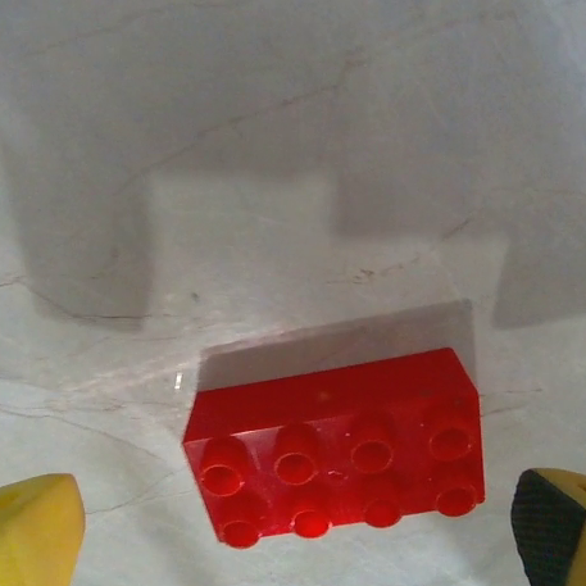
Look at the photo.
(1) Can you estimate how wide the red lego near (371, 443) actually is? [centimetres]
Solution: 3.4 centimetres, roughly.
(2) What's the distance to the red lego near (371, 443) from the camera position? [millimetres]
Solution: 108 millimetres or so.
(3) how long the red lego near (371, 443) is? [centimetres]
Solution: around 6.0 centimetres
